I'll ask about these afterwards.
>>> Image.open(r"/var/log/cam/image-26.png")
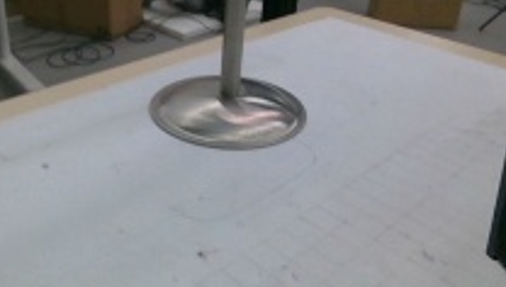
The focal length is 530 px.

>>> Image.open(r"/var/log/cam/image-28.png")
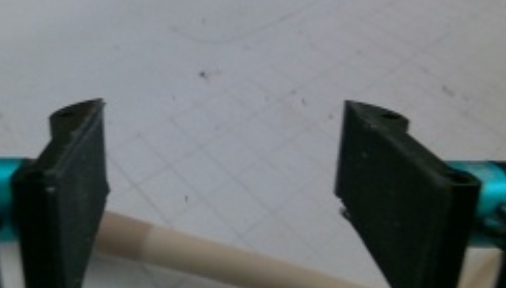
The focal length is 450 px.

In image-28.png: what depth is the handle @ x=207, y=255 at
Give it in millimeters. Roughly 170 mm.
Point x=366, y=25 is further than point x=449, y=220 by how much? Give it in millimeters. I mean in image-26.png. 416 mm, approximately.
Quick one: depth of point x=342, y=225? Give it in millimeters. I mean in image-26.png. The camera is 377 mm from point x=342, y=225.
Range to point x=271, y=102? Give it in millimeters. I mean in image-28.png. Looks like 254 mm.
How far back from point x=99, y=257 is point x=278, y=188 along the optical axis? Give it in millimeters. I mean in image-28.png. Point x=278, y=188 sits 41 mm further back.
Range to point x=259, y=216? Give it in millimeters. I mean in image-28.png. Its depth is about 202 mm.
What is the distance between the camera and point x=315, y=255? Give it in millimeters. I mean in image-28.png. 193 mm from the camera.
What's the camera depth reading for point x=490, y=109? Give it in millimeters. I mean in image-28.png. Its depth is about 284 mm.
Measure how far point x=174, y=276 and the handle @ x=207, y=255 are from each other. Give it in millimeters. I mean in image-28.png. It comes to 17 mm.
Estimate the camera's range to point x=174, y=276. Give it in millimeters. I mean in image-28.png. It's about 174 mm away.
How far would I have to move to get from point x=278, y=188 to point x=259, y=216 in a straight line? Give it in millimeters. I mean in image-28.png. ~18 mm
